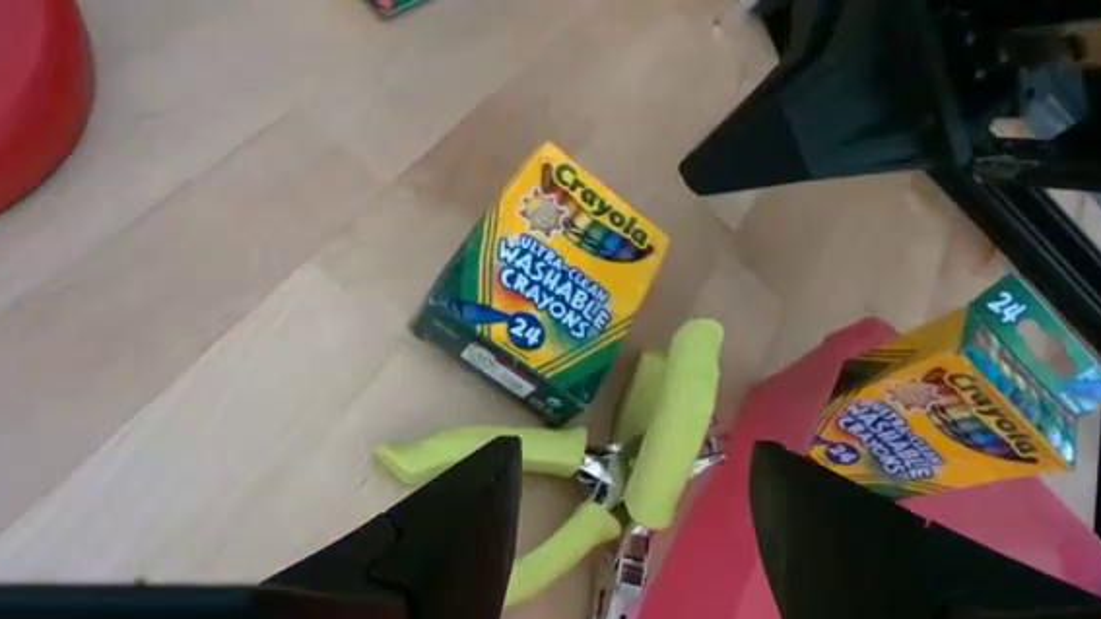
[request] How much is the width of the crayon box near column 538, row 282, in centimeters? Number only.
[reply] 7.5
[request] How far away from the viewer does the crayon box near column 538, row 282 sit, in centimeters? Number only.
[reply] 25.1
